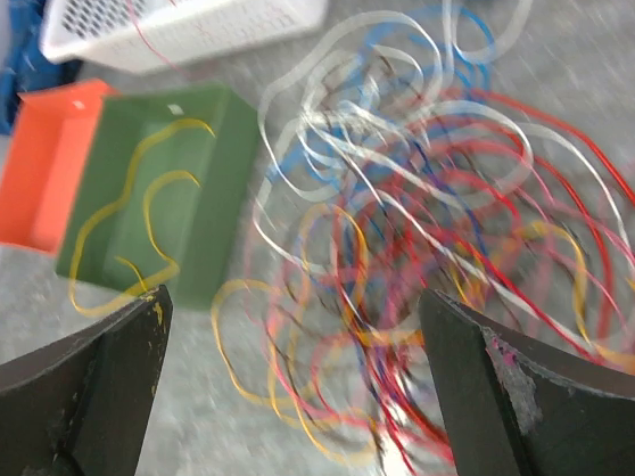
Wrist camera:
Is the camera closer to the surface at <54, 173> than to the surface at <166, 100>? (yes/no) No.
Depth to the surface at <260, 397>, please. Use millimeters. Approximately 359mm.
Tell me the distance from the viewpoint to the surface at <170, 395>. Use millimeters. Approximately 405mm.
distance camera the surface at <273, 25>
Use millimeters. Approximately 407mm.
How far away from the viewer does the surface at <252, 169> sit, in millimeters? Approximately 421mm.
